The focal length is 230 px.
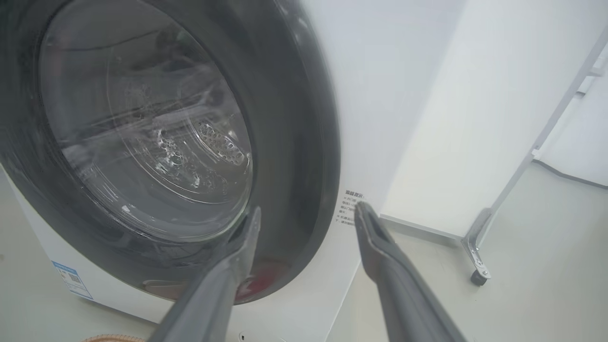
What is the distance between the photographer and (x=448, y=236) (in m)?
0.949

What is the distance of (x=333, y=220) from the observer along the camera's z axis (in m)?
0.275

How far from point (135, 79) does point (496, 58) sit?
0.847 metres

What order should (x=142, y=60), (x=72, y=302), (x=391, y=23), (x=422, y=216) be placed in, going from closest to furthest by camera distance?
(x=391, y=23), (x=142, y=60), (x=72, y=302), (x=422, y=216)

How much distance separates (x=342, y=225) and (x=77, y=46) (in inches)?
13.82

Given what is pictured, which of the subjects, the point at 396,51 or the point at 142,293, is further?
the point at 142,293

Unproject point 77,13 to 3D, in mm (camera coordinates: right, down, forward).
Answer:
(-219, -172, 214)

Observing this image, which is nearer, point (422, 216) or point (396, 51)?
point (396, 51)

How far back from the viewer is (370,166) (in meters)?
0.235

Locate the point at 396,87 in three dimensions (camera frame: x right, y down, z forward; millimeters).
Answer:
(78, -86, 196)

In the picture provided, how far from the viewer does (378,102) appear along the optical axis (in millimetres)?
204

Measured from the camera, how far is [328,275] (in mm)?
324

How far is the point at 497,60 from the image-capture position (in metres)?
0.630

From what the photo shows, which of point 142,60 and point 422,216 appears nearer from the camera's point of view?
point 142,60

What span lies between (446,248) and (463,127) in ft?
1.604

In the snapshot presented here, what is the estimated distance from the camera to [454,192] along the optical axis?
849mm

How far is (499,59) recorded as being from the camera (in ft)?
2.059

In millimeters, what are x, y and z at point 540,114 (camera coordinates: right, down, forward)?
(701, -224, 665)

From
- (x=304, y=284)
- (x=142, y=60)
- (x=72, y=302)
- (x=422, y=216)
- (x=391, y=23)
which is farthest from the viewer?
(x=422, y=216)

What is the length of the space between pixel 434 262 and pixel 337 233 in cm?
78.6

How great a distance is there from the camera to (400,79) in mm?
193

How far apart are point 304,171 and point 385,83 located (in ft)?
0.333

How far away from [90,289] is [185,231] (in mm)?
330
